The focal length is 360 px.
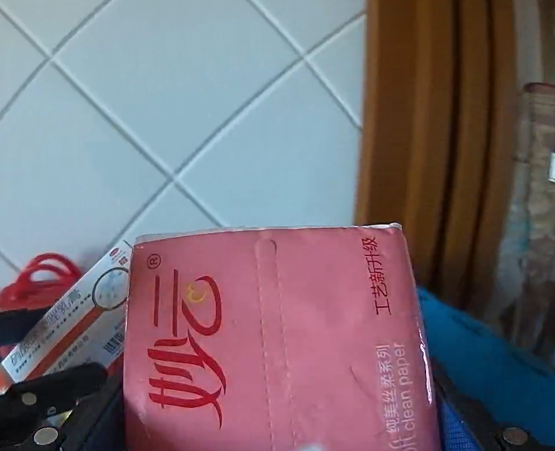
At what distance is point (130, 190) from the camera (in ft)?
2.438

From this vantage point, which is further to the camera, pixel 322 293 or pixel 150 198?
pixel 150 198

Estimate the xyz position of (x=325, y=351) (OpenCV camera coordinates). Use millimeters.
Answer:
(12, 32, 88)

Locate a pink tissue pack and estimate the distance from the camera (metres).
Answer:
(283, 411), 0.081 metres

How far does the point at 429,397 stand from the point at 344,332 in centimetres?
3.0

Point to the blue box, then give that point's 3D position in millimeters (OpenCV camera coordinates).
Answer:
[522, 376], at (305, 179, 342)

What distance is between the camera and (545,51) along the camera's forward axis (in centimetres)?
101.4

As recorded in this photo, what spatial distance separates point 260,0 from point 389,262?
2.691ft

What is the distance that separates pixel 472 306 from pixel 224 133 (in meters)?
0.847

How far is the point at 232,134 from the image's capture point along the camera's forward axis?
782 mm

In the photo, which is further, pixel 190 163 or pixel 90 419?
pixel 190 163

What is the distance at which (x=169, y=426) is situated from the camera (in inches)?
3.11

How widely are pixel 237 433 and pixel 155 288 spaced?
4.6cm

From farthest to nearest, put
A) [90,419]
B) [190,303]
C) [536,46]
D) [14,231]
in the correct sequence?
[536,46] > [14,231] > [190,303] > [90,419]

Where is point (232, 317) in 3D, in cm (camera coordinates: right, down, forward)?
(-1.2, 2.4, 9.3)

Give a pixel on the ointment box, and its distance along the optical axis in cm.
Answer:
(67, 329), 11.7 cm

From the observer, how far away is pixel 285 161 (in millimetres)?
833

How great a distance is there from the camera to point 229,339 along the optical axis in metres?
0.090

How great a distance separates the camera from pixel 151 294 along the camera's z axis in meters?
0.096

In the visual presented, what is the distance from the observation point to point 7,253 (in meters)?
0.674
